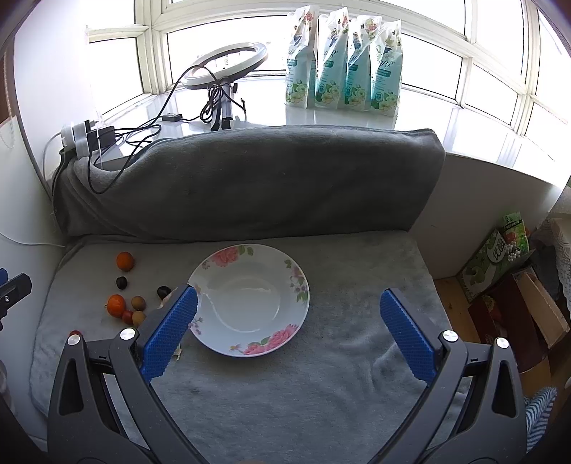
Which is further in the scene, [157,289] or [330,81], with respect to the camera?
[330,81]

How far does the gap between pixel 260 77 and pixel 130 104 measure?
0.563m

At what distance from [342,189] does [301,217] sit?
0.286 feet

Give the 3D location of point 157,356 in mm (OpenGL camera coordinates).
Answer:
(-49, -48, -65)

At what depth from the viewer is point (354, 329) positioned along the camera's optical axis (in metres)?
0.287

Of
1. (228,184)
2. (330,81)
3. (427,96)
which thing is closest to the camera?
(228,184)

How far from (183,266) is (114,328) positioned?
180 millimetres

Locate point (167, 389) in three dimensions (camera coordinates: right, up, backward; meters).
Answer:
(-0.162, -0.220, -0.216)

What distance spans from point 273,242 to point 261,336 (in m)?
0.180

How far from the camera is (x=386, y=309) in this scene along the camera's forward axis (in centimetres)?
10.1

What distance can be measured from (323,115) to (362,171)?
15.5 centimetres

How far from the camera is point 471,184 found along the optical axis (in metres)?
0.352

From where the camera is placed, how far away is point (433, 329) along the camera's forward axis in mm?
69

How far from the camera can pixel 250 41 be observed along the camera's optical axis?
1.577 feet

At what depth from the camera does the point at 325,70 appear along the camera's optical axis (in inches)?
14.06

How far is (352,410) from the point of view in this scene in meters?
0.203

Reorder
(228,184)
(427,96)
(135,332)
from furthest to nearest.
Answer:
(427,96) → (228,184) → (135,332)

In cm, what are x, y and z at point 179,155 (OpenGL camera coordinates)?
(-15.0, 10.7, -27.5)

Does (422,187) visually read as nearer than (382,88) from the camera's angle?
Yes

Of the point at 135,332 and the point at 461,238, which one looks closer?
the point at 135,332

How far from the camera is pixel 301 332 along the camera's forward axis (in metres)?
0.288

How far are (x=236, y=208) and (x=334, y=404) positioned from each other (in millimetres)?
325

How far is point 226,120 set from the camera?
0.984 ft
